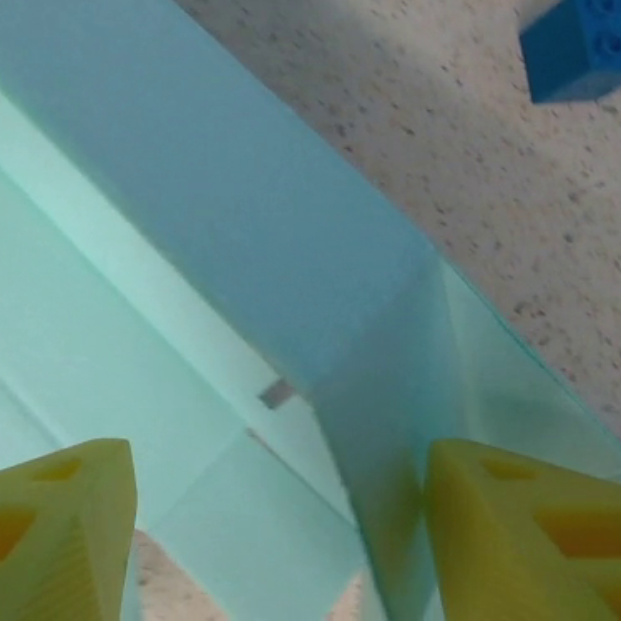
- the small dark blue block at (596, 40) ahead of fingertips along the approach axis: 6.8 in
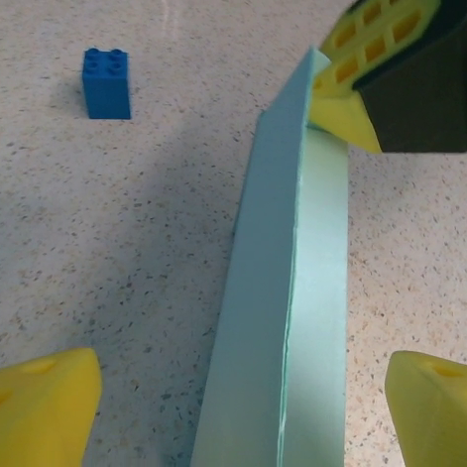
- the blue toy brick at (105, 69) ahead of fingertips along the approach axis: 9.0 in
